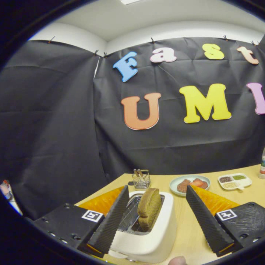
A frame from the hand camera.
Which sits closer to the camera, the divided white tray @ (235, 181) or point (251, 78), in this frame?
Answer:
The divided white tray @ (235, 181)
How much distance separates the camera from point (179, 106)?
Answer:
77.3 centimeters
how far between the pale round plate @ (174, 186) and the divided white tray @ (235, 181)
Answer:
31.4 centimeters
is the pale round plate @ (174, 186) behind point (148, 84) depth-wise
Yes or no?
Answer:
No
